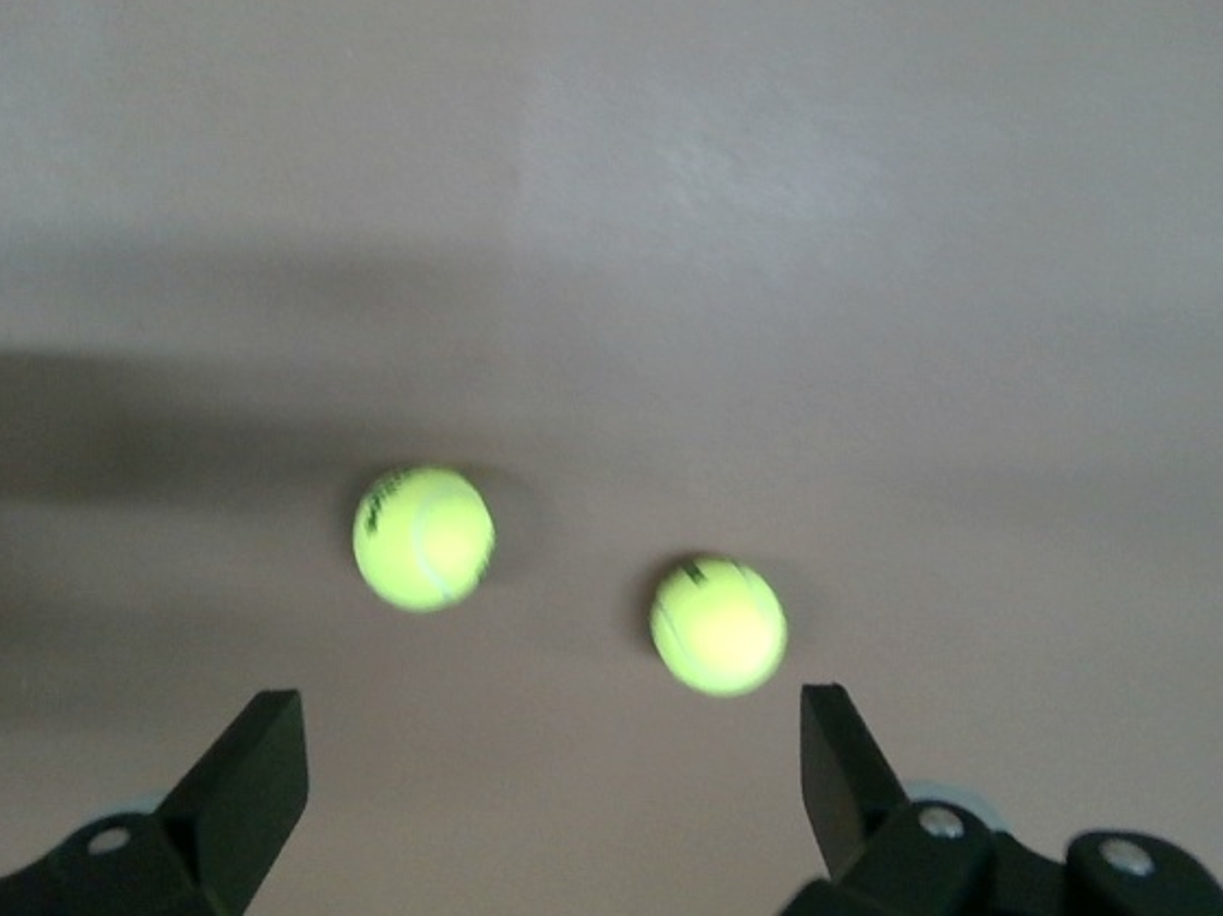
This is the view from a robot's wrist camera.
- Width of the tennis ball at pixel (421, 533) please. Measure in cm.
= 6.5
